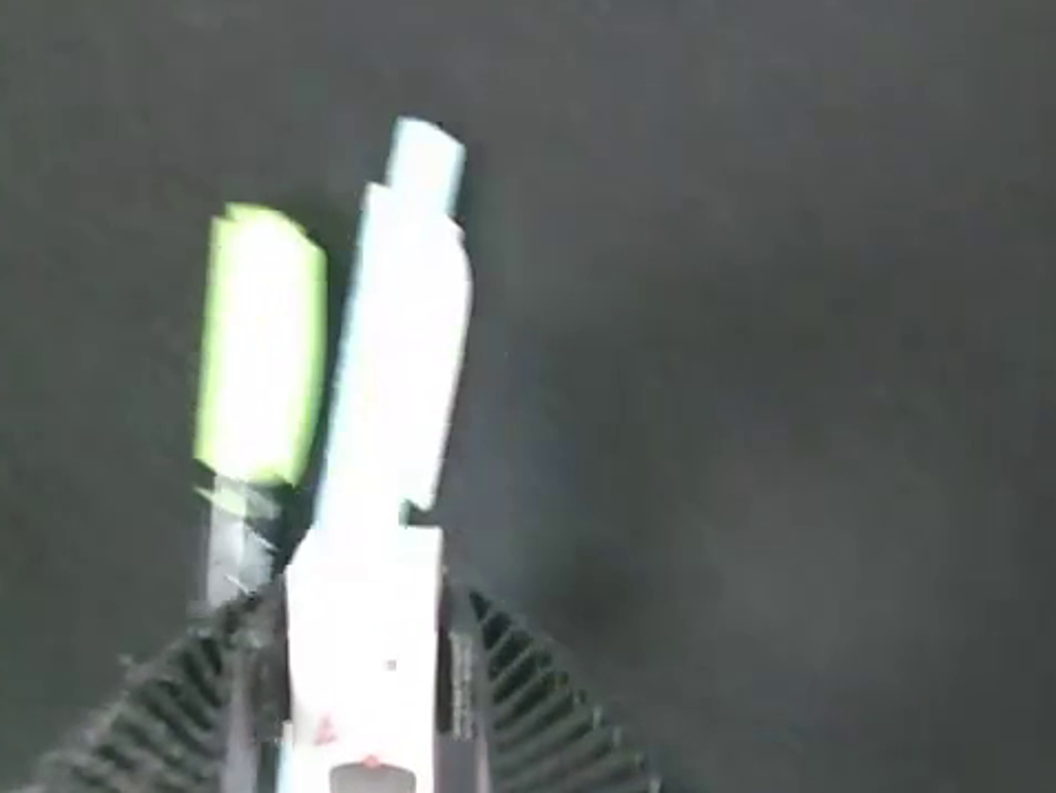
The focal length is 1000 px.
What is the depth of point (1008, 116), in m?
0.151
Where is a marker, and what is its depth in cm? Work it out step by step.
Location: (260, 340)
Edges: (195, 406), (314, 415)
Apparent span = √((314 - 195)² + (415 - 406)²) = 119 px
Actual span ≈ 2.0 cm
Distance = focal length · actual span / apparent span = 1000 · 2.0 / 119 = 16.8 cm
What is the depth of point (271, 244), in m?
0.152
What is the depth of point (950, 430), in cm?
16.7
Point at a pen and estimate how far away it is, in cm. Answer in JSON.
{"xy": [392, 362], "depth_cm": 15.9}
